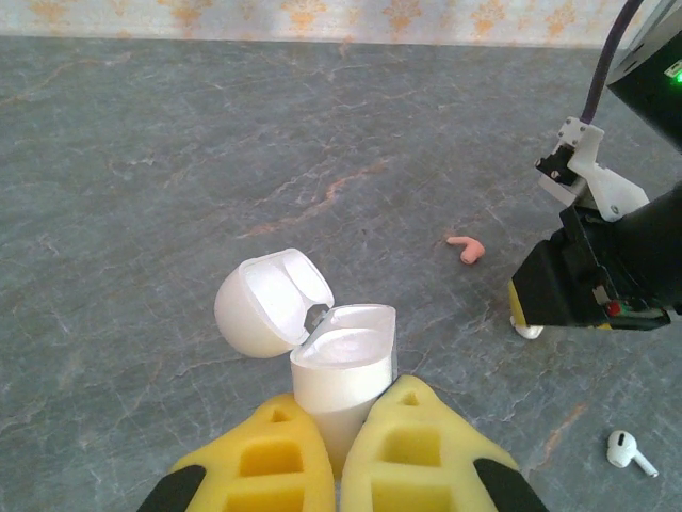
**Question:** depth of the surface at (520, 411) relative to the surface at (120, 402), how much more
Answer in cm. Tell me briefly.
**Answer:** by 4.0 cm

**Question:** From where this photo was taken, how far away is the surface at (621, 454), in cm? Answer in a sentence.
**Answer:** It's roughly 27.1 cm from the lens.

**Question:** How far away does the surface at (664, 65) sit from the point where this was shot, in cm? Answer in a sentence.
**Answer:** I'd estimate 17.6 cm.

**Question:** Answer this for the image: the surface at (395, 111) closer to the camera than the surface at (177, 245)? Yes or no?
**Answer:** No

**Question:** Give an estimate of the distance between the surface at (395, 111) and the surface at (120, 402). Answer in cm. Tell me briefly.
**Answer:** Just about 40.1 cm.

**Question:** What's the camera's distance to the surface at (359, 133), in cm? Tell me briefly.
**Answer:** 44.7 cm, roughly.

